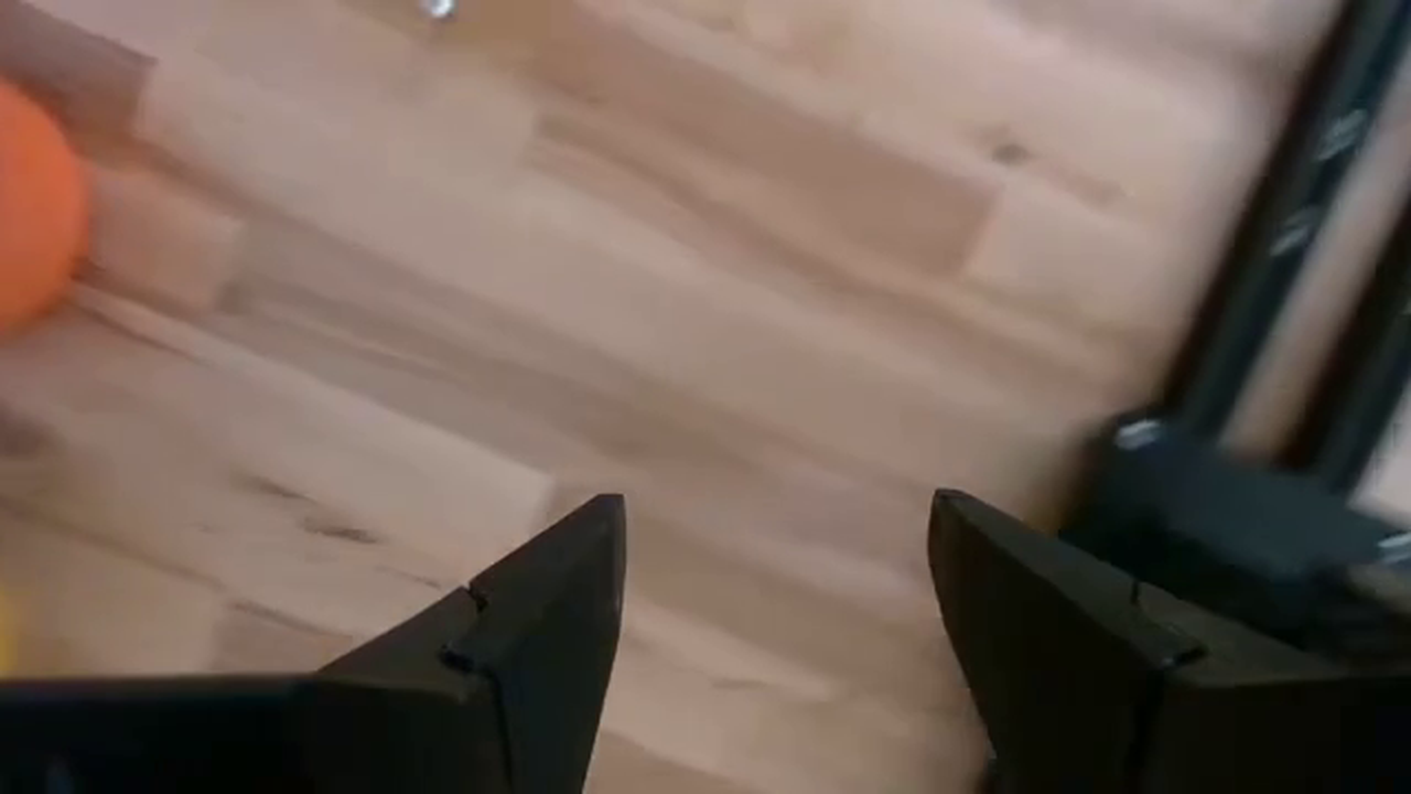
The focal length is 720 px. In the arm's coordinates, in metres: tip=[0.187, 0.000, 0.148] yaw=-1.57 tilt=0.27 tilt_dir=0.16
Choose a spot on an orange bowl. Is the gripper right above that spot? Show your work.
Orange bowl: pixel (40, 173)
Spot straight below the gripper: (766, 407)
Offset right in the image ≈ -0.245 m
Offset up in the image ≈ 0.081 m
Image right, in the arm's axes = (cos(yaw), sin(yaw)) = (cos(-1.57), sin(-1.57)) = (0.001, -1.000)
Image up, in the arm's axes = (-sin(yaw), cos(yaw)) = (1.000, 0.001)
Move = offset right * image right + offset up * image up = -0.245 * (0.001, -1.000) + 0.081 * (1.000, 0.001) = (0.081, 0.245) m
New position = tip + move = (0.187, 0.000) + (0.081, 0.245) = (0.268, 0.245) m
Length of the move = sqrt(0.081^2 + 0.245^2) = 0.258 m
Lined up (within 0.02 m)? 0.258 >= 0.02, so no
